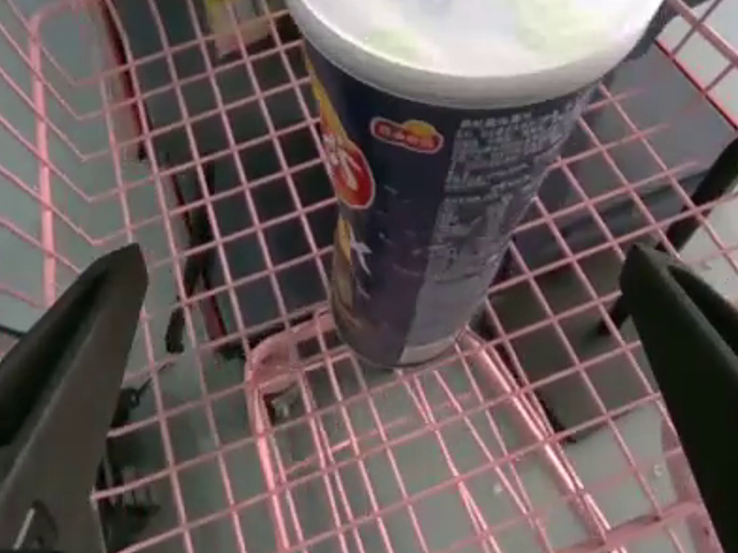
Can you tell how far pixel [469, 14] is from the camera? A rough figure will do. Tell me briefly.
Estimated at 115 millimetres.
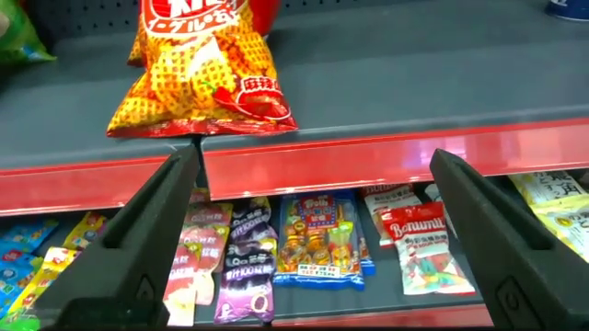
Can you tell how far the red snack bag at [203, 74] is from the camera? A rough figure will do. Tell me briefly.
Estimated at 209 millimetres.
